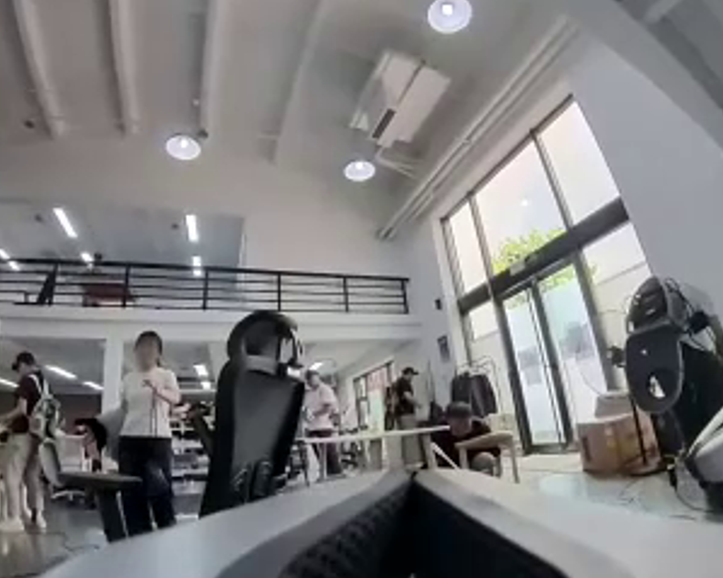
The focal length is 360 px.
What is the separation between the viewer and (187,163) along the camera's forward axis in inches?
270.64

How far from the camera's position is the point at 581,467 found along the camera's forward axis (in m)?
3.34

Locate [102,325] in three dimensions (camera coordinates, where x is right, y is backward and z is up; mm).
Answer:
(-4188, -5352, -560)

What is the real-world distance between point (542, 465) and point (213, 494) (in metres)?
4.43

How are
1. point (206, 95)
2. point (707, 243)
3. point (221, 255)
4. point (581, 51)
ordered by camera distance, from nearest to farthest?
point (707, 243) < point (581, 51) < point (206, 95) < point (221, 255)

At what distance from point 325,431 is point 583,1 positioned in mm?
5226

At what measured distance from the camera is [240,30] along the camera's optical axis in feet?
16.23

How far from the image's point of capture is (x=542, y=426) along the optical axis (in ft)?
15.53

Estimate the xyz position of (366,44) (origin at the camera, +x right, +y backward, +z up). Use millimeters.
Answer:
(-9, -5173, 3863)

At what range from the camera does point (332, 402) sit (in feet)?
16.63

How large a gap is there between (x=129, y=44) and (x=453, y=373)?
7.91 metres

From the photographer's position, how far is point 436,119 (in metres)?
6.36

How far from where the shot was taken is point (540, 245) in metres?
5.03

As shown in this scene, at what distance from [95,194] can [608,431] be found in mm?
8631

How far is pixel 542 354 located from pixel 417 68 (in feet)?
15.06

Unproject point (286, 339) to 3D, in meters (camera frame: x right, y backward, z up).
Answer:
(-0.229, -1.099, -0.153)

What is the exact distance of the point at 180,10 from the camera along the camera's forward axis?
4.60 meters

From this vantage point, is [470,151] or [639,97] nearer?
[639,97]

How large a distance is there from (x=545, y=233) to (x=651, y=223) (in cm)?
192.1

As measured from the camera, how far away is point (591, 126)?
3.75 m

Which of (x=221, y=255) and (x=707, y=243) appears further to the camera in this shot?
(x=221, y=255)

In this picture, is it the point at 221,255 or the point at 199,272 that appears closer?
the point at 199,272

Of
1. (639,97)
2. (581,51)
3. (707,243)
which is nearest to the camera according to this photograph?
(707,243)
